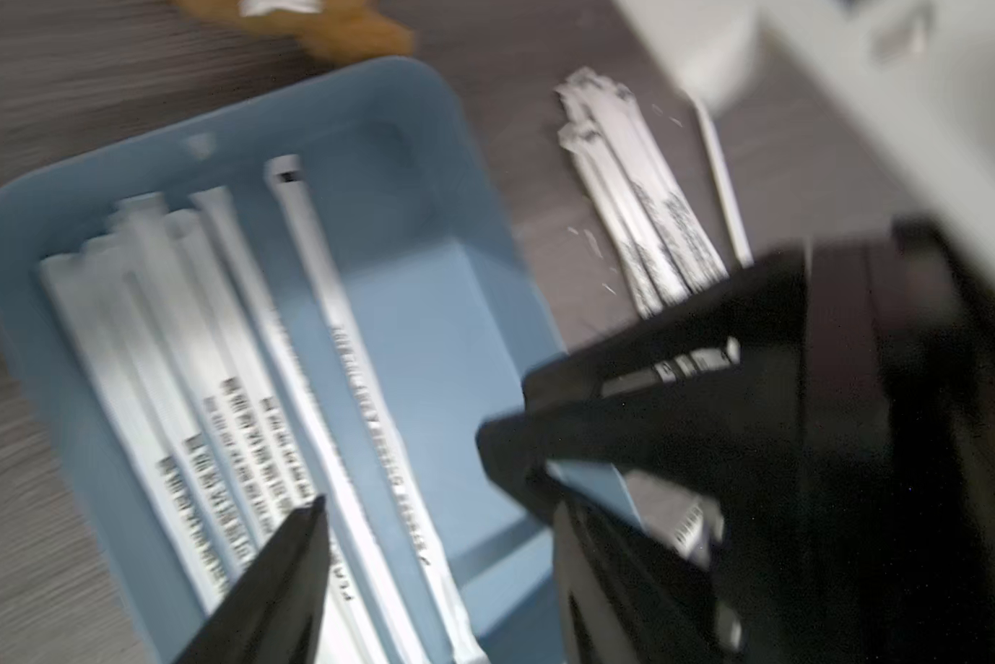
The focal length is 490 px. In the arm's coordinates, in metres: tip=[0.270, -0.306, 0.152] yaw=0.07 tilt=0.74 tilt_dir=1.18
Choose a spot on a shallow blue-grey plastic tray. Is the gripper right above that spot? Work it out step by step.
Shallow blue-grey plastic tray: at (455, 326)
Where the gripper would land: (323, 440)
Offset right in the picture ≈ 0.065 m
Offset up in the picture ≈ 0.048 m
Picture right, in the arm's axes = (cos(yaw), sin(yaw)) = (cos(0.07), sin(0.07)) = (0.998, 0.070)
Picture up, in the arm's axes = (-sin(yaw), cos(yaw)) = (-0.070, 0.998)
Move = offset right · picture right + offset up · picture up = 0.065 · (0.998, 0.070) + 0.048 · (-0.070, 0.998) = (0.062, 0.052) m
Goal = tip + move = (0.270, -0.306) + (0.062, 0.052) = (0.332, -0.254) m
Distance to move = √(0.062² + 0.052²) = 0.081 m
Lined up (within 0.02 m)? 0.081 ≥ 0.02, so no
